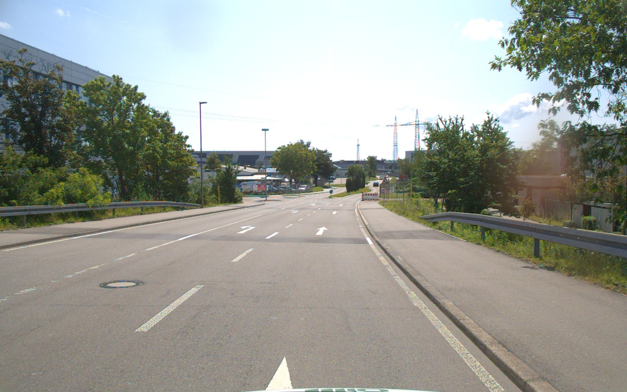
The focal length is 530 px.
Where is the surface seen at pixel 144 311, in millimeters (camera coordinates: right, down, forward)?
(-2217, 1433, 6700)

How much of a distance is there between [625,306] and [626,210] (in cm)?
805

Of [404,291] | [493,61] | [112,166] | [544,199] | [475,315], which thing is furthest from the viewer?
[544,199]

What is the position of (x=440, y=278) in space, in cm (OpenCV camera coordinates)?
(204, 137, 882)

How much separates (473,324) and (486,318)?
0.92 ft

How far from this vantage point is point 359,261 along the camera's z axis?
1179 cm

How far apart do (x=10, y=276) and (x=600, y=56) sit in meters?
12.0

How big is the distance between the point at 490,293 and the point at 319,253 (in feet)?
20.3

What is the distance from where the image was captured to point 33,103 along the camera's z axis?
25265 millimetres

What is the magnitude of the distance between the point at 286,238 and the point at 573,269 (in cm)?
994

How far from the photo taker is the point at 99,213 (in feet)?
89.3

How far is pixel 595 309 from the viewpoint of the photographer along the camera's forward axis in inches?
248

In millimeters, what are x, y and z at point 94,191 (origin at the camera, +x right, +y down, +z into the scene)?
(-10727, -68, 25262)

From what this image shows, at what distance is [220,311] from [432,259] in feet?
19.6

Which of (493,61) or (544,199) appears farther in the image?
(544,199)

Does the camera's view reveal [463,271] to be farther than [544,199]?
No

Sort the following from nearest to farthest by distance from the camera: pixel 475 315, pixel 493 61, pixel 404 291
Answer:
1. pixel 475 315
2. pixel 404 291
3. pixel 493 61

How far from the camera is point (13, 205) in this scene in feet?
69.5

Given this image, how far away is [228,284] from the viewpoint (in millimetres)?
8740

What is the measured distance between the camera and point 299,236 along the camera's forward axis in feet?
60.1

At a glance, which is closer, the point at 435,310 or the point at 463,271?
the point at 435,310

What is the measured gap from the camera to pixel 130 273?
9707 mm

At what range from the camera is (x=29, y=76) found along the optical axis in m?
25.1
